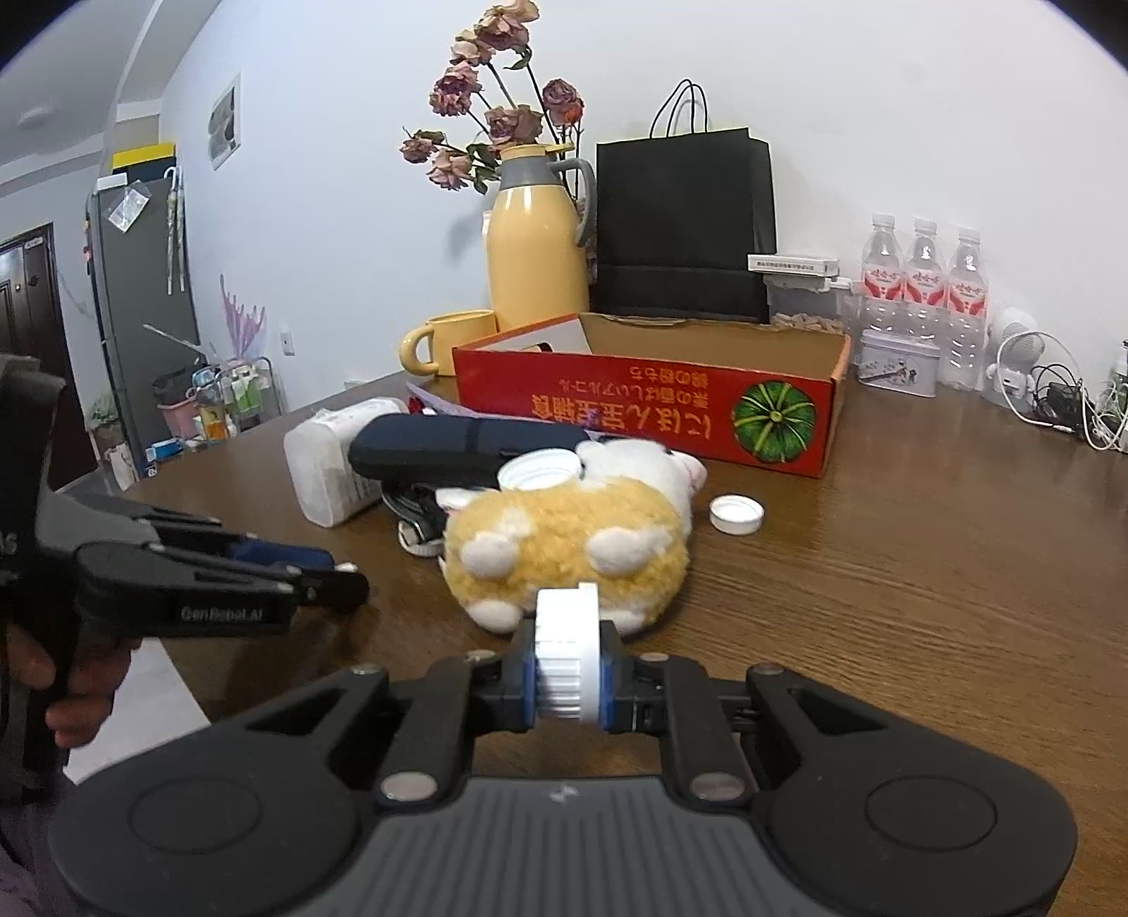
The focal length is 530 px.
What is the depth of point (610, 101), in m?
0.692
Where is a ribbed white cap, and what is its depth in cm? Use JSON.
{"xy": [566, 653], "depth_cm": 10.7}
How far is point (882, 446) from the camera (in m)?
0.382
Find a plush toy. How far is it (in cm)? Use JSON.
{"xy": [565, 537], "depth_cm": 20.0}
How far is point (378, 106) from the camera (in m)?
0.958
